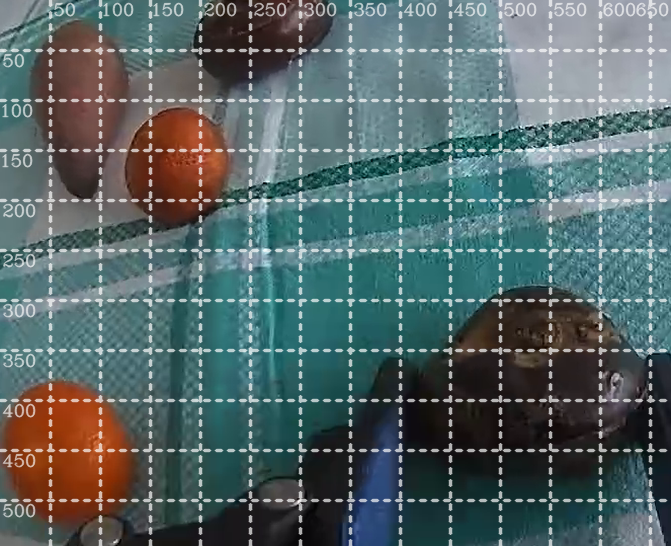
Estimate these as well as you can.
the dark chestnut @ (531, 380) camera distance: 9.8 cm
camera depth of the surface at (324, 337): 14.8 cm
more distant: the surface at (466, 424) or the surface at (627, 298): the surface at (627, 298)
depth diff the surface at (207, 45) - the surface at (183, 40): -3.9 cm
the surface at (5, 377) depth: 18.3 cm
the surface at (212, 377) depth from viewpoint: 15.3 cm
